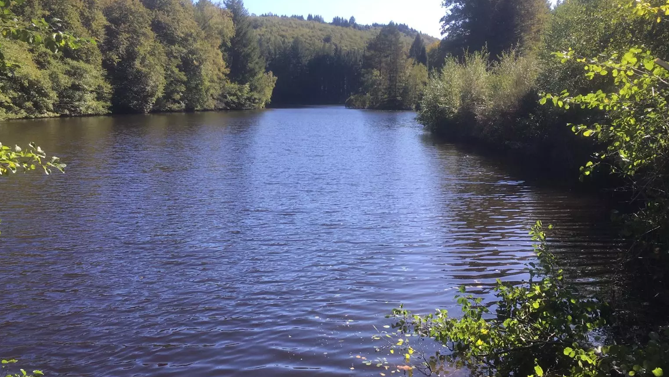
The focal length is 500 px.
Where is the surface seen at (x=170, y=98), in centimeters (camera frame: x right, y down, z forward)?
(-2284, -1259, 6894)

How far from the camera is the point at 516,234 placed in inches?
472

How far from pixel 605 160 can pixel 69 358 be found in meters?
15.3

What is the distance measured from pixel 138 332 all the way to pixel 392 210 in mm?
9019

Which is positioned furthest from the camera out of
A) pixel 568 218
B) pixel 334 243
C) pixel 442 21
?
pixel 442 21

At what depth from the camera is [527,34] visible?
47796 mm

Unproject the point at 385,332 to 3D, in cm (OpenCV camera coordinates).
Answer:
(70, 196, 677)

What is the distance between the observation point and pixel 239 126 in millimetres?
47554

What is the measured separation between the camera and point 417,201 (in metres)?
16.0

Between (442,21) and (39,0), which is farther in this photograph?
(442,21)

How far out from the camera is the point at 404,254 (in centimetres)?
1058

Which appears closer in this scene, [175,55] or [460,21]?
[460,21]

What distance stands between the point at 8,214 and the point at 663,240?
47.2 feet

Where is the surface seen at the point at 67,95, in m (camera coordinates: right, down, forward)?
(-26.97, -9.33, 49.76)

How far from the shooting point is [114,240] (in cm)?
1124

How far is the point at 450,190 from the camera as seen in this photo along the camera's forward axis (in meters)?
17.9

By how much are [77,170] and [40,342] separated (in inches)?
601

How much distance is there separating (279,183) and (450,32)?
4385cm

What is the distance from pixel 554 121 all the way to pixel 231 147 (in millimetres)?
17998

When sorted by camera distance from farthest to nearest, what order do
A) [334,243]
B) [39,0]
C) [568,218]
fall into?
[39,0] > [568,218] > [334,243]

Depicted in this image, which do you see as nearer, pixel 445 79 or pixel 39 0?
pixel 445 79

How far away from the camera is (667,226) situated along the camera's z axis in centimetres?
630

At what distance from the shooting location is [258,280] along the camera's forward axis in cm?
902
